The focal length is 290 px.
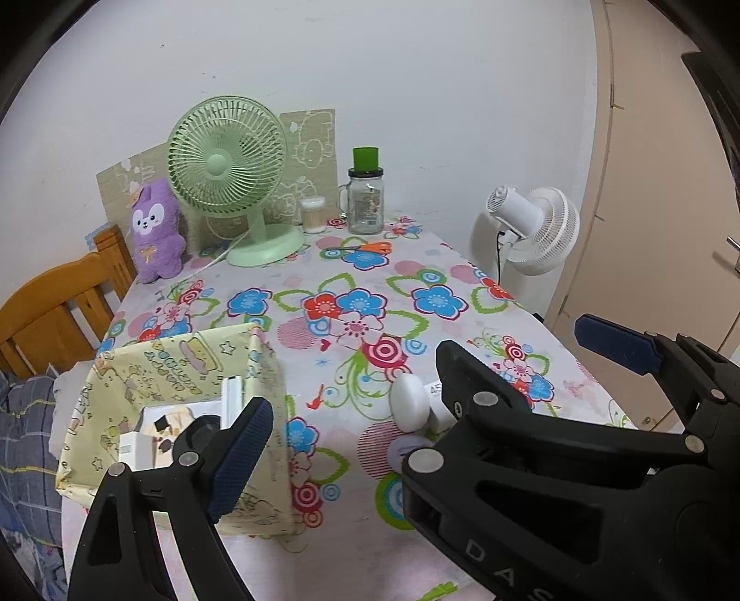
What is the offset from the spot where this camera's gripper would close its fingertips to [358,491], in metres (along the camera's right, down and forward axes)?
(-0.012, 0.107, 0.079)

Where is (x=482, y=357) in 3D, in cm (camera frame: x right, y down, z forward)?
(13.1, 4.0, 32.1)

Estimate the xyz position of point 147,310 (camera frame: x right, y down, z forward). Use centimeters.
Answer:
(-42.0, -2.4, 41.0)

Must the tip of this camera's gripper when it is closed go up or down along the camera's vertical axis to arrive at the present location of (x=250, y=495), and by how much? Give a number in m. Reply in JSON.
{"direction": "down", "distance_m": 0.057}

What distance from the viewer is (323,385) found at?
296 millimetres

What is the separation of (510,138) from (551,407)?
0.830m

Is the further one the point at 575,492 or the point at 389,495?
the point at 389,495

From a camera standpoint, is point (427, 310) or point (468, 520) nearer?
point (468, 520)

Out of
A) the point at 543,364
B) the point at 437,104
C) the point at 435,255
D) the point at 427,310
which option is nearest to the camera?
the point at 543,364

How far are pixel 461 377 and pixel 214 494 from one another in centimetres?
8.8

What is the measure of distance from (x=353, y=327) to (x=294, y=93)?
537 millimetres

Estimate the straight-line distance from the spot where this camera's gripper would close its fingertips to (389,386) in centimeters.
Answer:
16.7

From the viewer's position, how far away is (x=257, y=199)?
41.9 cm

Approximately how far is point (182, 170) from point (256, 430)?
0.456 m

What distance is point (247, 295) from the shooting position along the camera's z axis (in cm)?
42.3

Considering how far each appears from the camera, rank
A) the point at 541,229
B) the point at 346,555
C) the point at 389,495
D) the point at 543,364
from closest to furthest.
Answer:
1. the point at 346,555
2. the point at 389,495
3. the point at 543,364
4. the point at 541,229

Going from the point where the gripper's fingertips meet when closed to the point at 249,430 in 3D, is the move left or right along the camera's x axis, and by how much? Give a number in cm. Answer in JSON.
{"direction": "left", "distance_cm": 4.4}

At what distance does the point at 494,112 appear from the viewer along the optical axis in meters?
0.610

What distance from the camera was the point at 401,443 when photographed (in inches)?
9.28

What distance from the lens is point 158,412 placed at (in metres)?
0.242

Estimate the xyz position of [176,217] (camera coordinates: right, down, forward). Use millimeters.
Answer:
(-416, -226, 469)

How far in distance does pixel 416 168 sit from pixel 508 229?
1.023 ft

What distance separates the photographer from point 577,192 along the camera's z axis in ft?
2.948

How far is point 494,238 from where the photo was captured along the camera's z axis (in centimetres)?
91.5

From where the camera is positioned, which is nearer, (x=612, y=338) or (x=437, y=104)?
(x=612, y=338)

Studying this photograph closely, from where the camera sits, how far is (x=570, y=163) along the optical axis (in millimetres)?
800

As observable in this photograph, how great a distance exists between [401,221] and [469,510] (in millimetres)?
674
